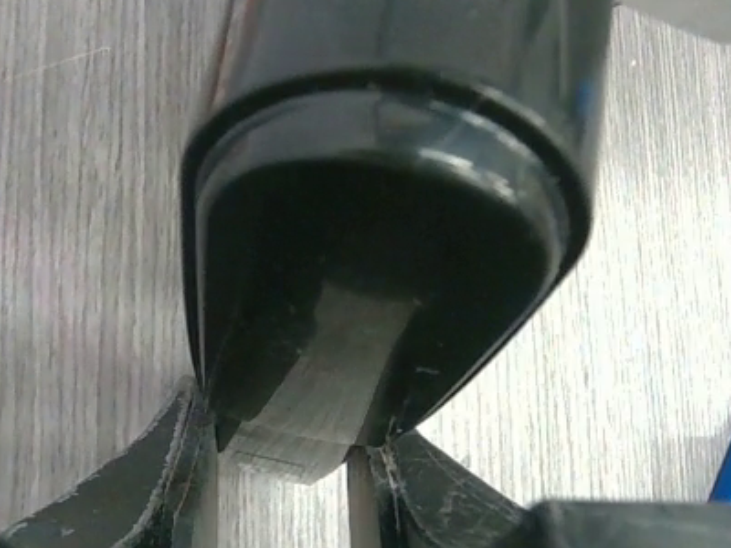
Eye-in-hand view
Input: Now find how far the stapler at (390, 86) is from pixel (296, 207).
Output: Straight line: 0.5 inches.
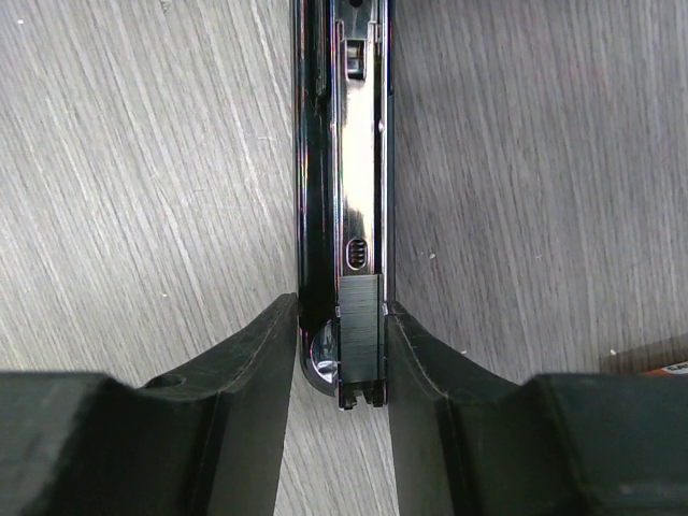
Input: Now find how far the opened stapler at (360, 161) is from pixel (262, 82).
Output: Straight line: 1.8 inches.
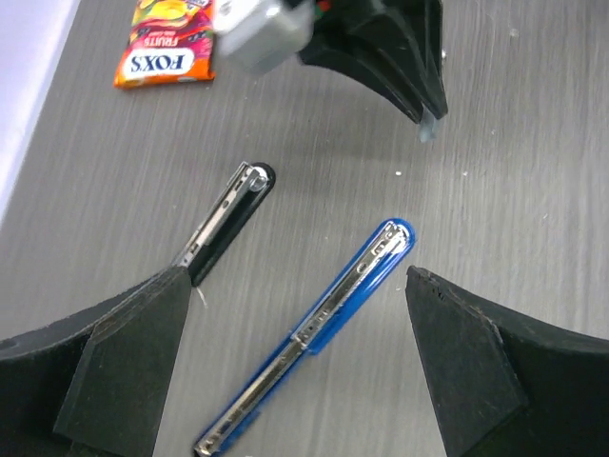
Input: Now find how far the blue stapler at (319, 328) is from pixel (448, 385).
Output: Straight line: 8.9 inches.
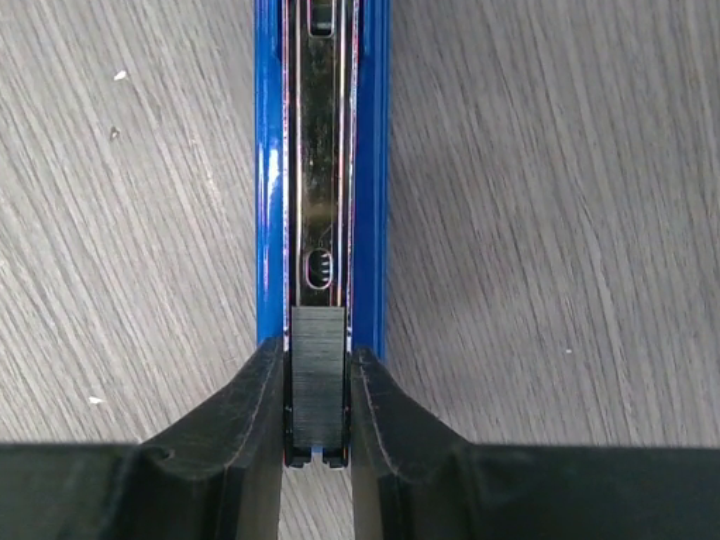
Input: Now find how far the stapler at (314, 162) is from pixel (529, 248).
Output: Straight line: 2.7 inches.
